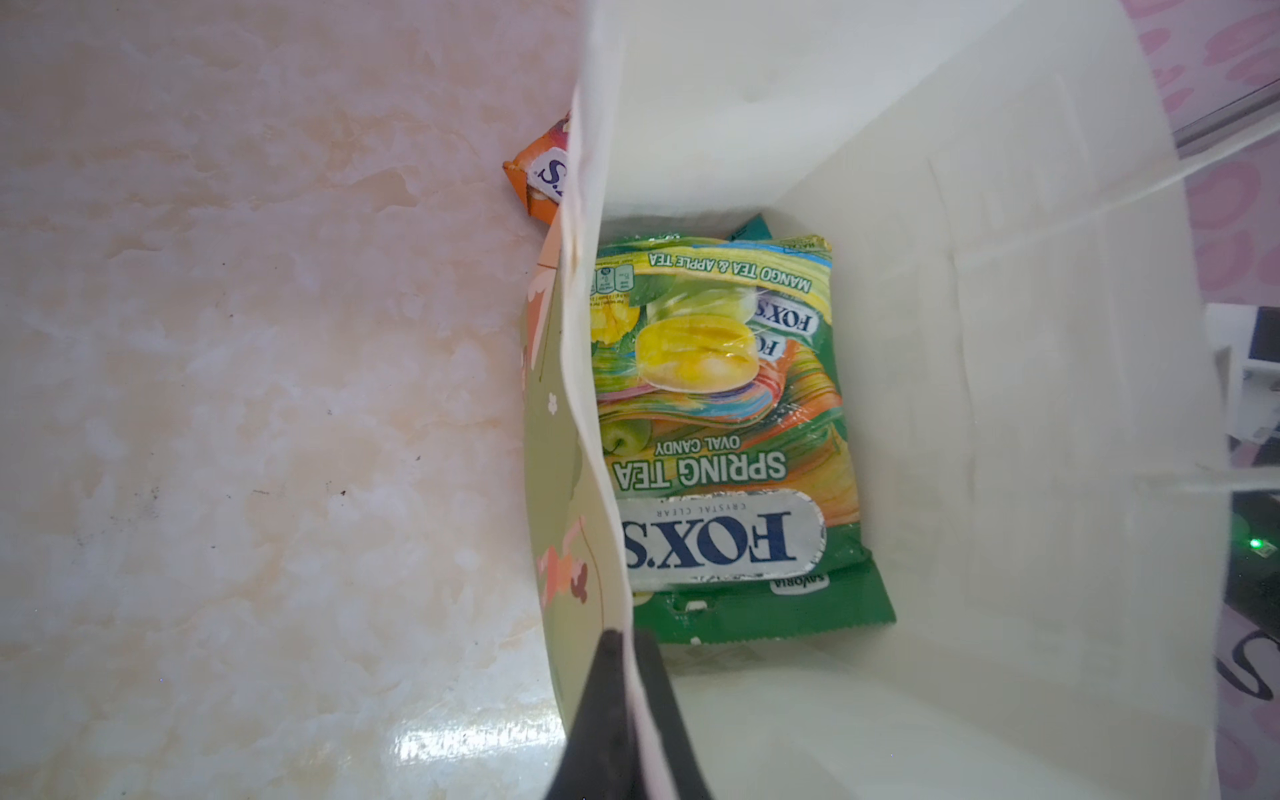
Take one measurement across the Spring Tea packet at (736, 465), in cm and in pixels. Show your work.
Physical span ≈ 16.4 cm
Edge pixels: (697, 238), (766, 636)
Apparent span = sqrt((766 - 697)^2 + (636 - 238)^2) = 404 px
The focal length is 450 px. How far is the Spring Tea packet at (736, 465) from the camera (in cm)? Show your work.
Depth = focal length * physical span / apparent span = 450 * 16.4 / 404 = 18.3 cm
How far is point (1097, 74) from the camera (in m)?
0.11
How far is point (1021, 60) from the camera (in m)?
0.12
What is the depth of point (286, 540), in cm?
26.4
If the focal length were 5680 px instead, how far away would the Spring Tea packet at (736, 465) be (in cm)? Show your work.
Depth = focal length * physical span / apparent span = 5680 * 16.4 / 404 = 230.6 cm
